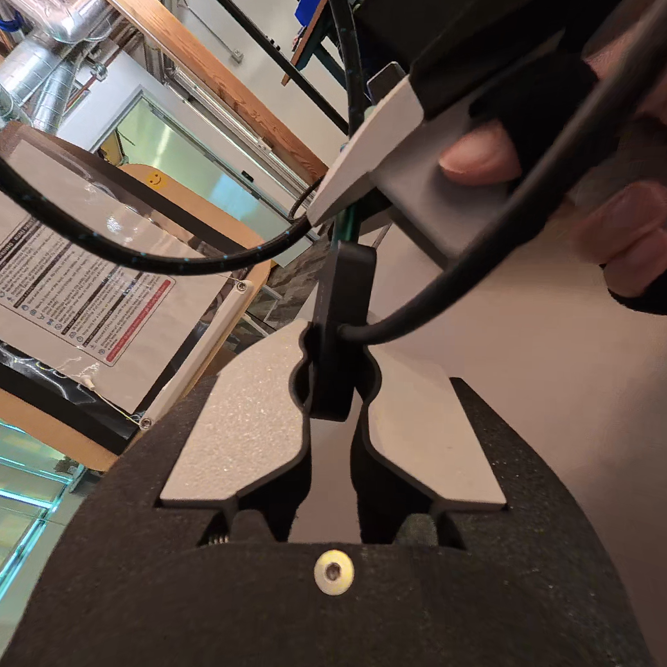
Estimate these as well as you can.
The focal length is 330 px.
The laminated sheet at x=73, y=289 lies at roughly 39cm from the camera.
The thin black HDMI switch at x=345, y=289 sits 11cm from the camera.
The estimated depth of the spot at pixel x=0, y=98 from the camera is 225cm.
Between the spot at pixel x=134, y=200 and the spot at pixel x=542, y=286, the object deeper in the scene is the spot at pixel x=134, y=200.
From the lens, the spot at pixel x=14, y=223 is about 39cm away.
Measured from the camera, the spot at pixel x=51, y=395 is 37cm away.
